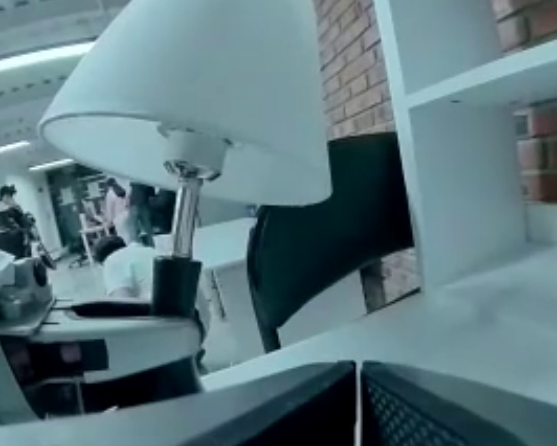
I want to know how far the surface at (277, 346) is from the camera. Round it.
The surface at (277, 346) sits about 39 cm away.
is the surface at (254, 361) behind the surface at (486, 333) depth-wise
Yes
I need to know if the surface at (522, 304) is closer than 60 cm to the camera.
Yes
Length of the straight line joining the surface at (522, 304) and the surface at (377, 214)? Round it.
21 cm or so.
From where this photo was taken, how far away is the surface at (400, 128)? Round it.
Estimated at 35 cm.
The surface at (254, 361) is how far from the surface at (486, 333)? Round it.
About 25 cm apart.
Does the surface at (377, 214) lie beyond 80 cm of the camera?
No
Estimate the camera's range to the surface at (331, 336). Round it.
35 cm or so.
